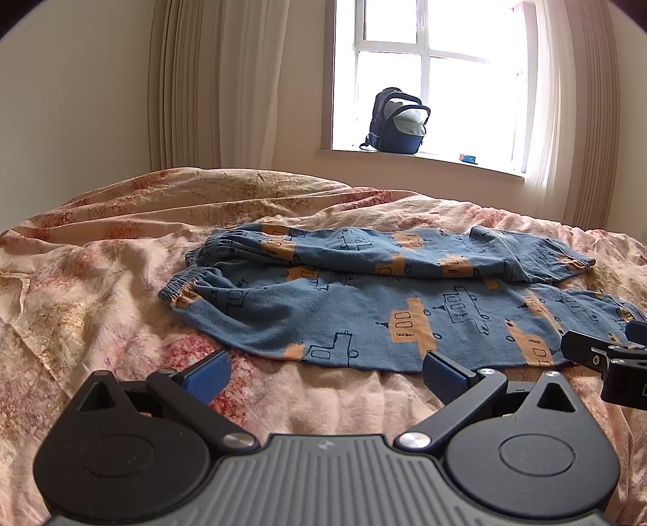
> between the point at [300, 239] and the point at [356, 438] which is further from camera
A: the point at [356, 438]
B: the point at [300, 239]
B
> What's the camera depth reading for the point at [542, 119]?
A: 30.8 inches
B: 80.6 inches
C: 49.8 inches
C
> Please tell me the depth of the point at [241, 328] as seen from the camera.
A: 9.7 inches
B: 6.8 inches
C: 19.8 inches
D: 13.9 inches
A
